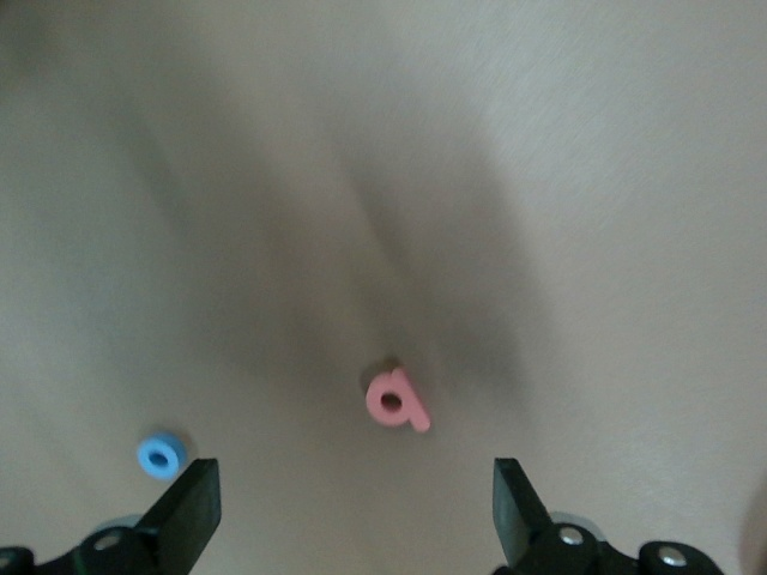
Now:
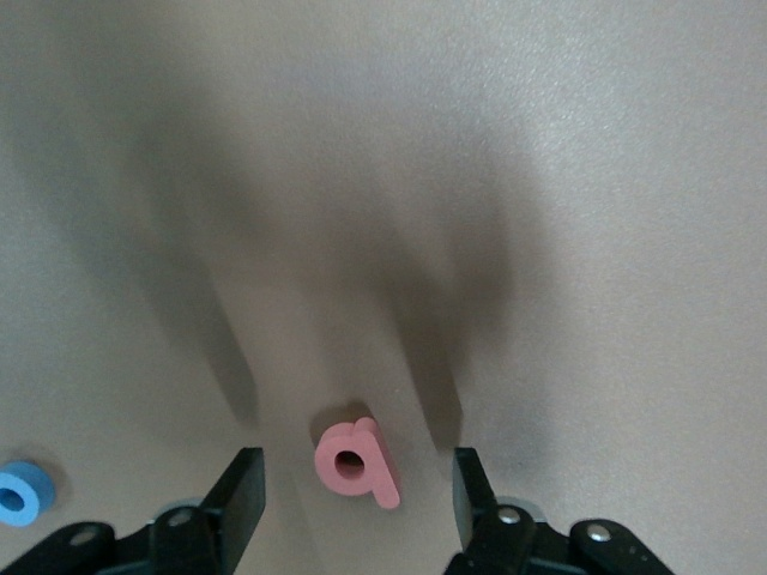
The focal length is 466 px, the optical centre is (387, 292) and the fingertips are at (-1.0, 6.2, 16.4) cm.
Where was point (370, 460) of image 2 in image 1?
[406, 397]
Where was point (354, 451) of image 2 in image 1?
[393, 392]
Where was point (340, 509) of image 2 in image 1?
[388, 438]
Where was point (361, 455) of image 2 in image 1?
[398, 395]
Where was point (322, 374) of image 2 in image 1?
[365, 340]
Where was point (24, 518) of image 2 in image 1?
[170, 473]
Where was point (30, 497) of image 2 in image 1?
[171, 456]
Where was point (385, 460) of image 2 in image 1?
[416, 397]
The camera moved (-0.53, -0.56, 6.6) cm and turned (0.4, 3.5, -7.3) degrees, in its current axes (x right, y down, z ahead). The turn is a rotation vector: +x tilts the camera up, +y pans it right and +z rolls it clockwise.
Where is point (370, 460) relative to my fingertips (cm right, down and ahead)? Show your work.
Match in image 1: (406, 397)
Lens distortion: small
Corrected for the turn = (406, 397) rotated by (-0.4, -3.5, 7.3) degrees = (364, 400)
Disparity in y = 400 − 460 = -60 px
Pixels from centre = 400 − 292 = 108 px
Depth = (focal length × move down − pixels from centre × move ahead) ÷ disparity = (466 × (-0.56) − 108 × 6.6) ÷ (-60) = (-260.96 − 712.8) ÷ (-60) = -973.76 ÷ (-60) = 16.2 cm
Right of the camera = (x − centre x) × depth ÷ focal length = (370 − 387) × 16.2 ÷ 466 = -0.6 cm
Down from the camera = (y − centre y) × depth ÷ focal length = (460 − 292) × 16.2 ÷ 466 = 5.8 cm
From the fingertips = (right, down, depth) − fingertips = (-0.6, 5.8, 16.2) − (-1.0, 6.2, 16.4) = (0.4, -0.4, -0.2) cm
If I closed now, would that point be between the fingertips? yes
